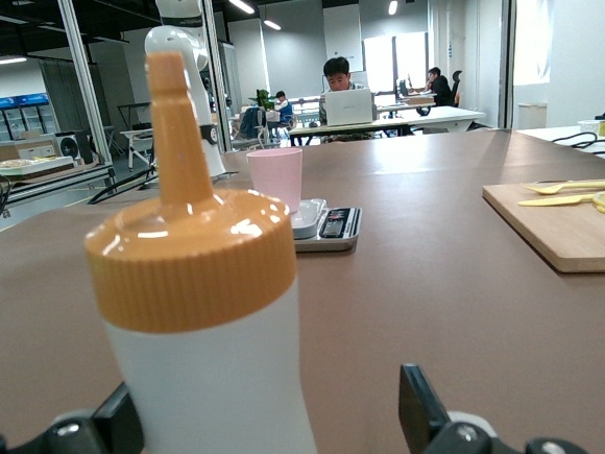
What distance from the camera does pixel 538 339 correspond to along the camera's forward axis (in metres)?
0.292

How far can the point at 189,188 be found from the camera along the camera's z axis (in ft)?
0.315

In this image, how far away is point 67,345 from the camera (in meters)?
0.358

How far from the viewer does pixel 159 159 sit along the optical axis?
0.096 metres

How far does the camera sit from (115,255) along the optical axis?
86 mm

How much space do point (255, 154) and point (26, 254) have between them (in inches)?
15.77

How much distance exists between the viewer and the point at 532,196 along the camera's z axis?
1.930 feet

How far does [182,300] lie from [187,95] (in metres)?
0.047

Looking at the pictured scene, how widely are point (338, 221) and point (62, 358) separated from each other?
1.158 feet

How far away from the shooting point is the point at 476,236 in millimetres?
507

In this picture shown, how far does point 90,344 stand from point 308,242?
10.06 inches

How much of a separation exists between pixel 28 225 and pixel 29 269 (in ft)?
1.007

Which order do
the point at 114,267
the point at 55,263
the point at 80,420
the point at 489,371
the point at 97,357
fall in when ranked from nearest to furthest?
the point at 114,267, the point at 80,420, the point at 489,371, the point at 97,357, the point at 55,263

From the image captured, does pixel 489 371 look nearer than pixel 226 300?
No

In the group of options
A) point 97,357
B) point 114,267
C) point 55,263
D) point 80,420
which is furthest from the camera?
point 55,263

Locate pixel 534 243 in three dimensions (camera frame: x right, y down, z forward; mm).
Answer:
(263, 19, 448)

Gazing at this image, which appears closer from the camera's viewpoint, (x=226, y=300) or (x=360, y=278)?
(x=226, y=300)

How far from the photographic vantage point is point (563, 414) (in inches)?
8.80

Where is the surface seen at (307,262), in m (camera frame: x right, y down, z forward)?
(0.006, 0.042, 0.484)

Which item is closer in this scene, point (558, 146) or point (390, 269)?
point (390, 269)

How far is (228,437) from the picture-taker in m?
0.102

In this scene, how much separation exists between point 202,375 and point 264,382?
0.055 feet

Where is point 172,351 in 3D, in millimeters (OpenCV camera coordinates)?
(-29, 27, 90)
